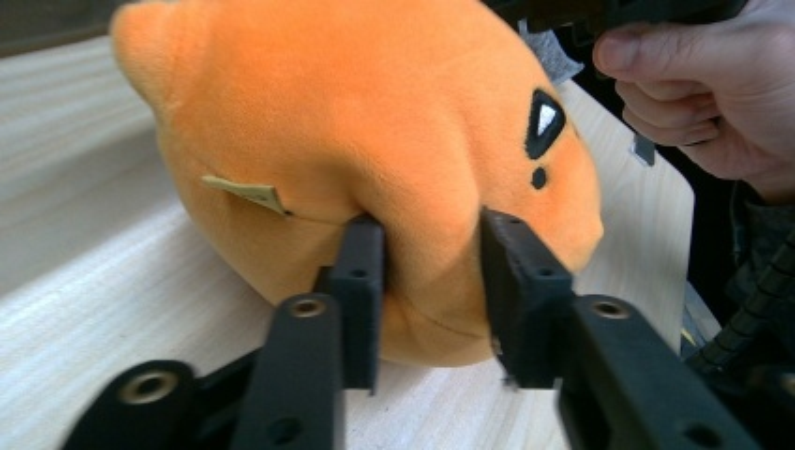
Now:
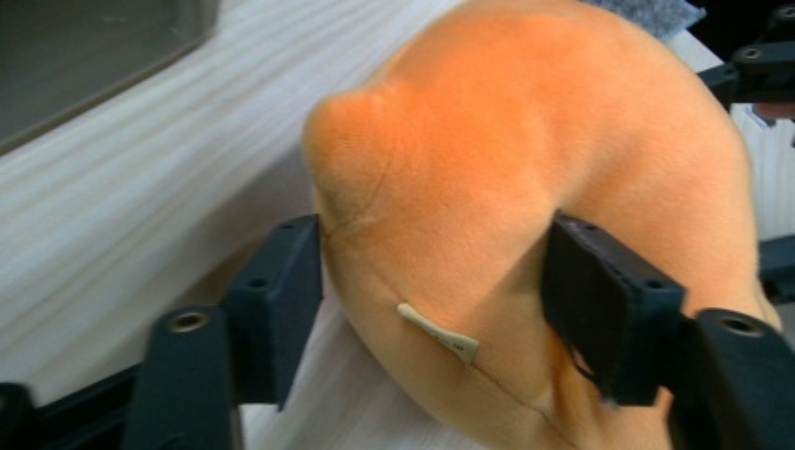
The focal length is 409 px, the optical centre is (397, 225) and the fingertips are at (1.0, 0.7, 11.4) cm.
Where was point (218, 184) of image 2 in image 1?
[105, 134]
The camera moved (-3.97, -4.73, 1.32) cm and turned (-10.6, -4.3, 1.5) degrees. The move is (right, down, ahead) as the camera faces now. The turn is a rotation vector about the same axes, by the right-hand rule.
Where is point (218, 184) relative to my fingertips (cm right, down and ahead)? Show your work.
In image 1: (105, 134)
Lens distortion: small
With the camera's turn undone = (105, 134) rotated by (10.6, 4.3, -1.5) degrees = (131, 65)
Disparity in y = 65 - 184 = -119 px
Pixels from centre = 65 - 225 = -160 px
Depth = (focal length * move down - pixels from centre * move ahead) / disparity = (409 * (-4.73) - (-160) * 1.32) / (-119) = (-1934.57 - (-211.2)) / (-119) = -1723.37 / (-119) = 14.5 cm
Right of the camera = (x - centre x) * depth / focal length = (218 - 397) * 14.5 / 409 = -6.3 cm
Down from the camera = (y - centre y) * depth / focal length = (184 - 225) * 14.5 / 409 = -1.5 cm
Offset = (right, down, depth) - fingertips = (-6.3, -1.5, 14.5) - (1.0, 0.7, 11.4) = (-7.3, -2.2, 3.1) cm
Would closing now pinch that exact spot? no
